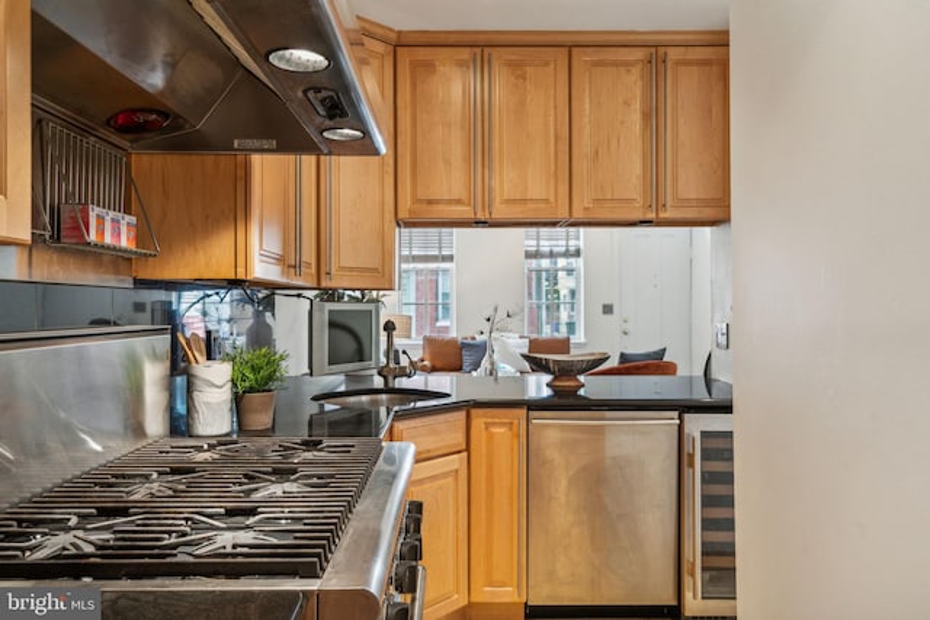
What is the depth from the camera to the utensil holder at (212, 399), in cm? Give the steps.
Edges: (210, 360), (209, 436)
Physical size parallel to the image plane ≈ 19.8 cm
Apparent size = √((210 − 209)² + (436 − 360)²) = 76 px
Focal length ≈ 670 px
Distance = focal length × physical size ÷ apparent size = 670 × 19.8 ÷ 76 = 174.6 cm
